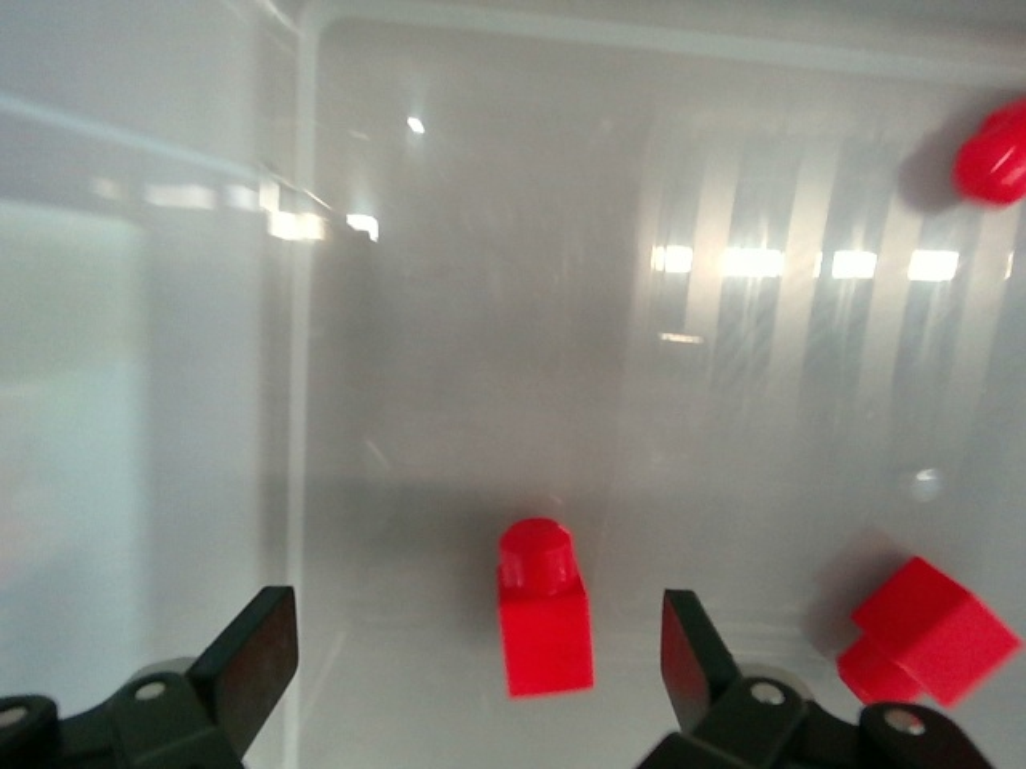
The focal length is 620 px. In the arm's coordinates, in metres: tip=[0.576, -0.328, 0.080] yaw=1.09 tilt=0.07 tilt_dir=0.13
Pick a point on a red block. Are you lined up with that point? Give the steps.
Red block: at (544, 609)
Spot straight below the gripper: (483, 522)
Offset right in the picture ≈ 0.021 m
Offset up in the picture ≈ -0.018 m
Picture right, in the arm's axes = (cos(yaw), sin(yaw)) = (cos(1.09), sin(1.09)) = (0.462, 0.887)
Picture up, in the arm's axes = (-sin(yaw), cos(yaw)) = (-0.887, 0.462)
Move = offset right · picture right + offset up · picture up = 0.021 · (0.462, 0.887) + (-0.018) · (-0.887, 0.462) = (0.026, 0.010) m
New position = tip + move = (0.576, -0.328) + (0.026, 0.010) = (0.602, -0.318) m
Distance to move = √(0.026² + 0.010²) = 0.028 m
Lined up (within 0.02 m)? 0.028 ≥ 0.02, so no
